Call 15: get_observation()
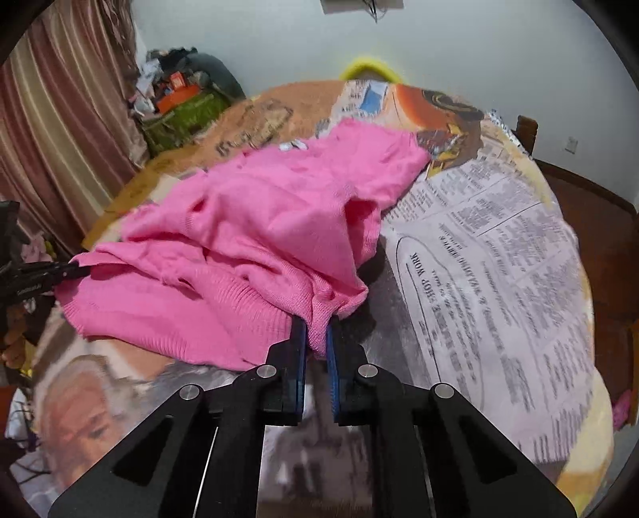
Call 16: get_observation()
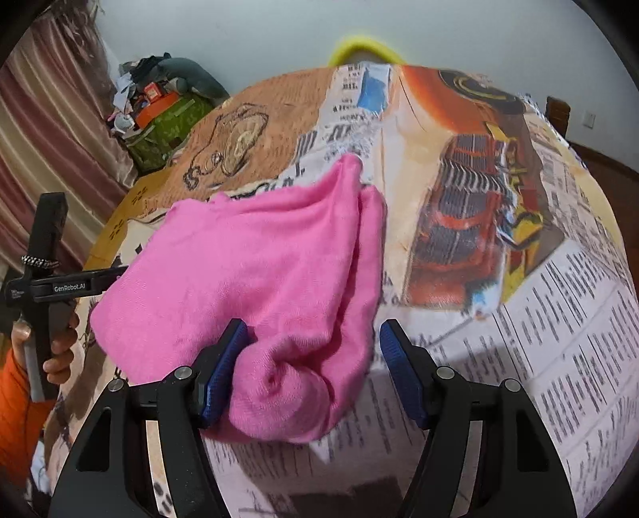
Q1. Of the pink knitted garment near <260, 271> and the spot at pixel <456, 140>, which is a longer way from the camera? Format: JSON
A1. {"answer": "spot at pixel <456, 140>"}

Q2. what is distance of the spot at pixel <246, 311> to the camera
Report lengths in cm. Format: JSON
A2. {"answer_cm": 11.8}

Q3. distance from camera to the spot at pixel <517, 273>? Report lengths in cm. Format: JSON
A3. {"answer_cm": 9.4}

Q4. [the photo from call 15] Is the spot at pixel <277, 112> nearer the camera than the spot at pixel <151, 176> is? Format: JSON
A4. {"answer": true}

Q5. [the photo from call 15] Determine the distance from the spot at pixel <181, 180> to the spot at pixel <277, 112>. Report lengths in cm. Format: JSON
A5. {"answer_cm": 29.2}

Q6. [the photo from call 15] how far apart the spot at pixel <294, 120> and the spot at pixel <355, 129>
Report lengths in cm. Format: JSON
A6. {"answer_cm": 25.4}

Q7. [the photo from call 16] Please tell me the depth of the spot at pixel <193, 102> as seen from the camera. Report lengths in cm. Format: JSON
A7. {"answer_cm": 114.1}

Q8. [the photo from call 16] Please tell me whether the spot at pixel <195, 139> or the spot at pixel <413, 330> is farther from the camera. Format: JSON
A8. {"answer": "spot at pixel <195, 139>"}

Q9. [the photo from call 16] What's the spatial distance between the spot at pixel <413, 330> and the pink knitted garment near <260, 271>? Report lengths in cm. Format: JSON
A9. {"answer_cm": 8.3}

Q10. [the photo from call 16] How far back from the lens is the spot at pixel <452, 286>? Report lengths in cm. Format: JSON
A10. {"answer_cm": 10.9}

